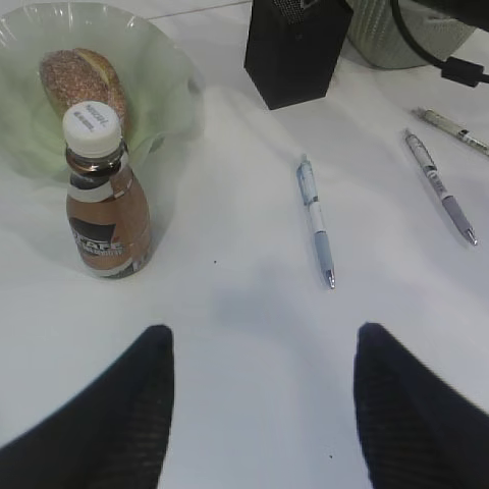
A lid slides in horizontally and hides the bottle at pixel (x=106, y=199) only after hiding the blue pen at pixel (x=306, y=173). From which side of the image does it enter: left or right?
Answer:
right
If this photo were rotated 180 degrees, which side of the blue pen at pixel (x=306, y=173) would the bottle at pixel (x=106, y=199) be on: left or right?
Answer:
right
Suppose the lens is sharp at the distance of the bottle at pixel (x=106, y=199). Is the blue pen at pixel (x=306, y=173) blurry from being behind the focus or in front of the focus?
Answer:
behind the focus
